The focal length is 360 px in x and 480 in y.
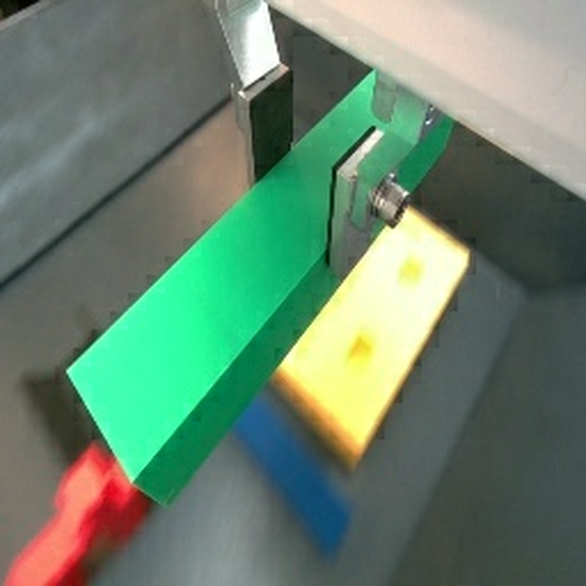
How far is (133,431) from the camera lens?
4.28 inches

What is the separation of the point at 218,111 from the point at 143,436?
605 millimetres

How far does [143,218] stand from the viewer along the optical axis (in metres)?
0.534

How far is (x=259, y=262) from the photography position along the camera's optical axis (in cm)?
13.8

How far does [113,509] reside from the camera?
305mm

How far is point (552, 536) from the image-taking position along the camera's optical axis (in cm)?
28.0

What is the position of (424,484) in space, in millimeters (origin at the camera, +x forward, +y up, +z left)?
(376, -152, -146)

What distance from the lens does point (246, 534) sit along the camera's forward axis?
1.176 feet

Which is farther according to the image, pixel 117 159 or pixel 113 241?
pixel 117 159

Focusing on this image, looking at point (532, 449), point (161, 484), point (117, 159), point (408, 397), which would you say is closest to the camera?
point (161, 484)

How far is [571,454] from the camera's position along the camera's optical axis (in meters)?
0.311

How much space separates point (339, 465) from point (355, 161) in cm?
32.3

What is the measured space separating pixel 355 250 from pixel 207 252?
5.7 cm

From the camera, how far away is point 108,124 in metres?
0.546

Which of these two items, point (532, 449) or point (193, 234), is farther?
point (193, 234)

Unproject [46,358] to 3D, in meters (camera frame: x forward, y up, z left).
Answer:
(0.439, -0.061, 0.297)

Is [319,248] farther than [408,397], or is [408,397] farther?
[408,397]

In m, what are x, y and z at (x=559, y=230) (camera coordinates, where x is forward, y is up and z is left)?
(0.406, 0.054, -0.314)

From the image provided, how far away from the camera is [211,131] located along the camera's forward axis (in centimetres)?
61.6

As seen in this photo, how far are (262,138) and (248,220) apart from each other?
0.026 meters

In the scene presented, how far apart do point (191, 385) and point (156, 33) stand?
1.977ft

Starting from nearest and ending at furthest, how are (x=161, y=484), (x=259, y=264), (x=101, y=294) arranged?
(x=161, y=484)
(x=259, y=264)
(x=101, y=294)

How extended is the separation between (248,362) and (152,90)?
1.843ft
